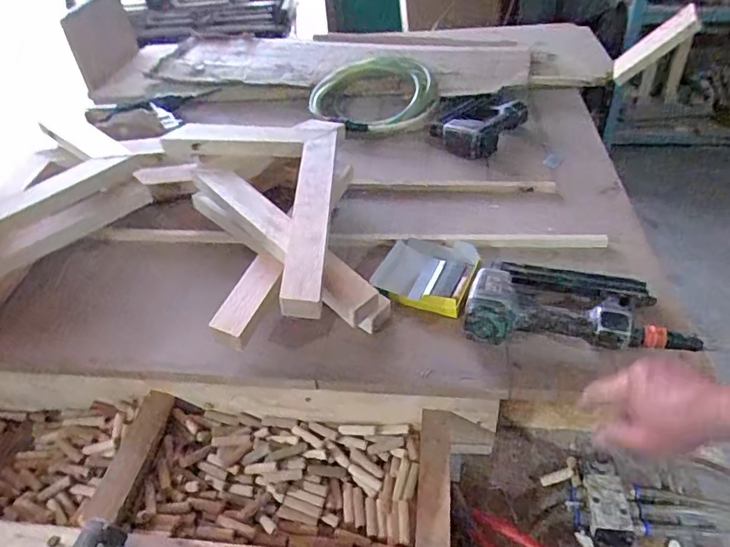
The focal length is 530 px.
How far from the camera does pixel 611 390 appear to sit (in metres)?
0.548

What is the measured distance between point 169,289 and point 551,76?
102.0 cm

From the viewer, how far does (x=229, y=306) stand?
66.9 centimetres

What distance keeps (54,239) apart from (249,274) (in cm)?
39.6

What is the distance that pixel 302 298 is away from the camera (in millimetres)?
604

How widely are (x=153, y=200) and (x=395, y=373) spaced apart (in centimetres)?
57.2

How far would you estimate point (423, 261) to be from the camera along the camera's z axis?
0.843m

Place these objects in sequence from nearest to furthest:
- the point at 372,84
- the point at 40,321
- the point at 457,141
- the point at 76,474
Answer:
the point at 76,474, the point at 40,321, the point at 457,141, the point at 372,84

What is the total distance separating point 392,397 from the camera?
2.180 ft

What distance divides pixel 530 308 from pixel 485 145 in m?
0.502

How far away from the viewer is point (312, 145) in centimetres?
87.9

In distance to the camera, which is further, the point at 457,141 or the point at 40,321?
the point at 457,141

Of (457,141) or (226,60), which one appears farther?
(226,60)

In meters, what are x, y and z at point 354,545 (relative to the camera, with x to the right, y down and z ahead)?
(-0.012, 0.314, 0.606)

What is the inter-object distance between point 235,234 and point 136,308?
194 millimetres

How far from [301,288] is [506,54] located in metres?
1.004

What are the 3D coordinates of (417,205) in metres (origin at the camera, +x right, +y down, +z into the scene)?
(0.098, -0.126, 0.979)

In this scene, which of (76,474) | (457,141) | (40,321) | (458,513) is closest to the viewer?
(458,513)

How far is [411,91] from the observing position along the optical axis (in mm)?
1223

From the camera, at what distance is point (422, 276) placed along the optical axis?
0.851 m

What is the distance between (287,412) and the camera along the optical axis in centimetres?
71.6

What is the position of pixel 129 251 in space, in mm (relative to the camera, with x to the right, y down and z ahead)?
(-407, -38, 912)
